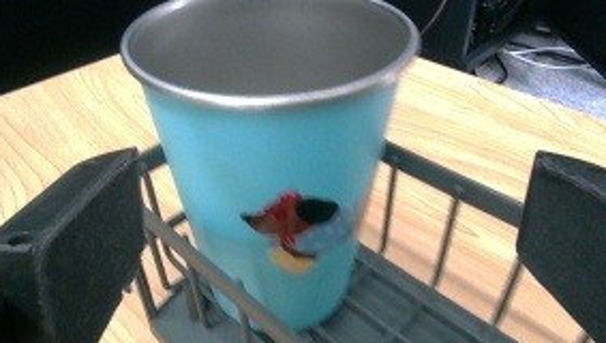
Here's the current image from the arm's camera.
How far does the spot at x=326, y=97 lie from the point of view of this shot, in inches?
Close to 4.2 in.
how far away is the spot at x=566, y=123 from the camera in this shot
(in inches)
About 15.2 in.
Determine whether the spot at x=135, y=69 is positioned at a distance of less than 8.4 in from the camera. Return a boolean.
True
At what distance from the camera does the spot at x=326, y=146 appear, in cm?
Somewhere near 12.0 cm.
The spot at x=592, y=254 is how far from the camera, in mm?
It's roughly 77 mm from the lens.
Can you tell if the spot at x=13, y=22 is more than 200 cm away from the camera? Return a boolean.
False
